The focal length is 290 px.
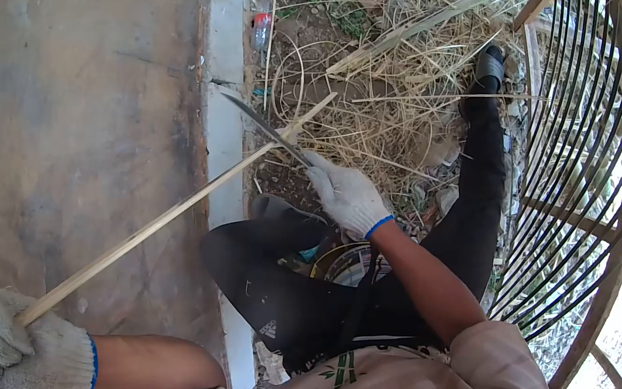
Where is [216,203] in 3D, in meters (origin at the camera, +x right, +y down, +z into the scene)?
(-0.255, 0.027, 0.755)

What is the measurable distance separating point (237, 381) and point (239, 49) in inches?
44.63

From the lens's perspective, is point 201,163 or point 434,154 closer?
point 201,163

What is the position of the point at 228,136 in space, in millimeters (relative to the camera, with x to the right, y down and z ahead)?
(-237, -167, 799)

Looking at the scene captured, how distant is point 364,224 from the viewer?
437 millimetres

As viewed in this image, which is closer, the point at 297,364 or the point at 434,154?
the point at 297,364

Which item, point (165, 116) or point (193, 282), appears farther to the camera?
point (193, 282)

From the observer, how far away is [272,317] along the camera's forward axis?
50.8cm

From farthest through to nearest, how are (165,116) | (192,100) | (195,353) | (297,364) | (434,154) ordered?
(434,154), (192,100), (165,116), (297,364), (195,353)

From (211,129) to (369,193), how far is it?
0.48 m

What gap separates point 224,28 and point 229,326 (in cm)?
91.1

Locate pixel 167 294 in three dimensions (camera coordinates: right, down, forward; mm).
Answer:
(-314, 236, 568)

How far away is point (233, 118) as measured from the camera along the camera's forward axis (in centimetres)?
81.3

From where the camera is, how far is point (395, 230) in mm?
419

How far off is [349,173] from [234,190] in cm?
49.6

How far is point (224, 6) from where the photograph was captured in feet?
2.33

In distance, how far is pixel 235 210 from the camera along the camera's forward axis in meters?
0.86

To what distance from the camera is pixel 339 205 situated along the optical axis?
0.44m

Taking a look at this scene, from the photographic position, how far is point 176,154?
2.001ft

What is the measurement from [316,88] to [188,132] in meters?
0.42

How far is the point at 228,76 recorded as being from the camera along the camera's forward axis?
784 mm

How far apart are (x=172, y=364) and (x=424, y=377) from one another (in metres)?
0.28

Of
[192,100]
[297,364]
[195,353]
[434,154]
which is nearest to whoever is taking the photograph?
[195,353]
